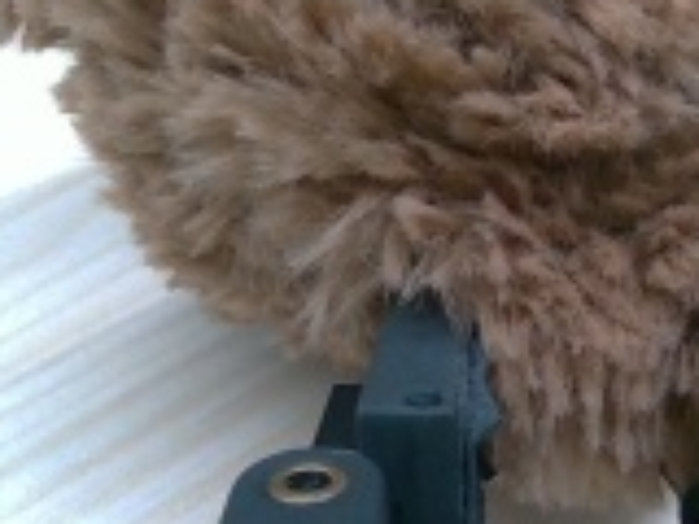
Question: how far the bear at <557, 32> from point <76, 447>
No need to be exact.
Answer: Roughly 116 mm

Question: Let me know the depth of point <500, 460>. No need to be exact.
Answer: Roughly 89 mm

Question: In terms of distance to the camera, which is greater: point <159, 447> or the bear at <557, 32>?
Answer: Point <159, 447>

Question: How far away does point <452, 434> sit from the point where this was shot? No need to be exact.
Answer: Roughly 74 mm

